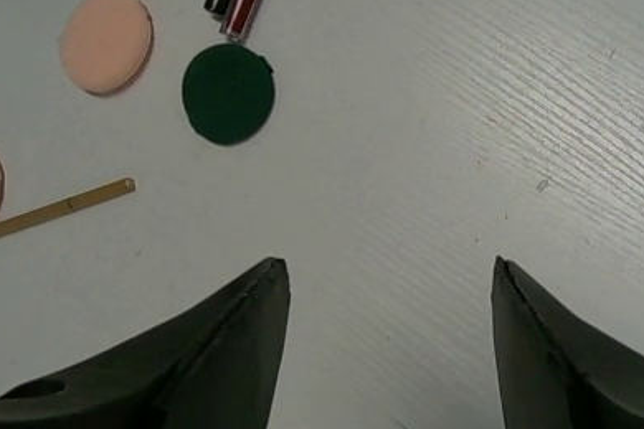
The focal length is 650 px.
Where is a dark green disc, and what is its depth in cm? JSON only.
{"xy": [227, 86], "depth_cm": 34.3}
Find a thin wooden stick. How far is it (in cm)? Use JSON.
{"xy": [103, 193], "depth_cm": 36.0}
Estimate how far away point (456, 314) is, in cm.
30.0
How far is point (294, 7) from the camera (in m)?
0.342
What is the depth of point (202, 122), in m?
0.345
